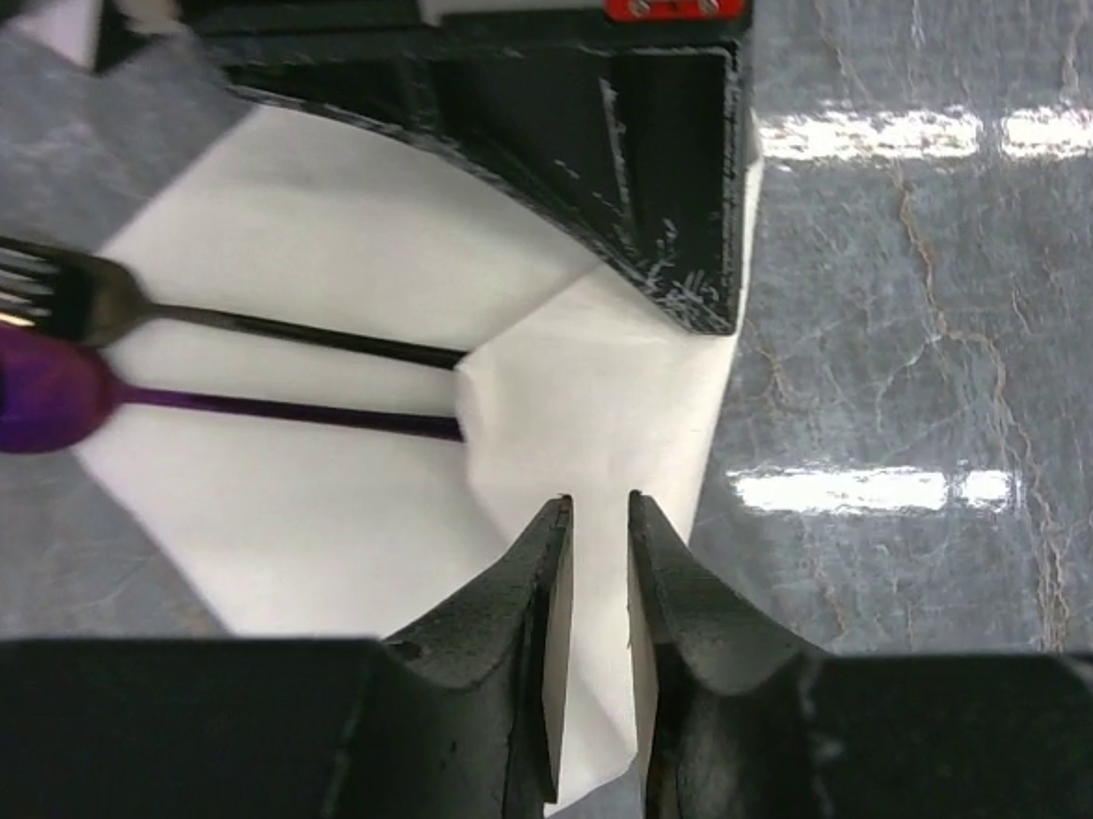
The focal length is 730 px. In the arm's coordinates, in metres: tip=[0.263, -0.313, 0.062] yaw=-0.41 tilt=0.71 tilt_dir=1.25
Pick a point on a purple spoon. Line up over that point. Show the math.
Purple spoon: pixel (41, 395)
Spot straight below the gripper: (614, 459)
Gap right in the picture ~ -0.149 m
Gap up in the picture ~ 0.020 m
Picture right, in the arm's axes = (cos(yaw), sin(yaw)) = (cos(-0.41), sin(-0.41)) = (0.917, -0.399)
Picture up, in the arm's axes = (-sin(yaw), cos(yaw)) = (0.399, 0.917)
Move = gap right * picture right + gap up * picture up = -0.149 * (0.917, -0.399) + 0.020 * (0.399, 0.917) = (-0.129, 0.078) m
Goal = tip + move = (0.263, -0.313) + (-0.129, 0.078) = (0.134, -0.235) m
Distance to move = sqrt((-0.129)**2 + 0.078**2) = 0.151 m
Lined up already (within 0.02 m)? 0.151 >= 0.02, so no
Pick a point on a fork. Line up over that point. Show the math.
Fork: pixel (66, 291)
Spot straight below the gripper: (614, 459)
Gap right in the picture ~ -0.146 m
Gap up in the picture ~ 0.047 m
Picture right, in the arm's axes = (cos(yaw), sin(yaw)) = (cos(-0.41), sin(-0.41)) = (0.917, -0.399)
Picture up, in the arm's axes = (-sin(yaw), cos(yaw)) = (0.399, 0.917)
Move = gap right * picture right + gap up * picture up = -0.146 * (0.917, -0.399) + 0.047 * (0.399, 0.917) = (-0.115, 0.101) m
Goal = tip + move = (0.263, -0.313) + (-0.115, 0.101) = (0.148, -0.212) m
Distance to move = sqrt((-0.115)**2 + 0.101**2) = 0.153 m
Lined up already (within 0.02 m)? 0.153 >= 0.02, so no
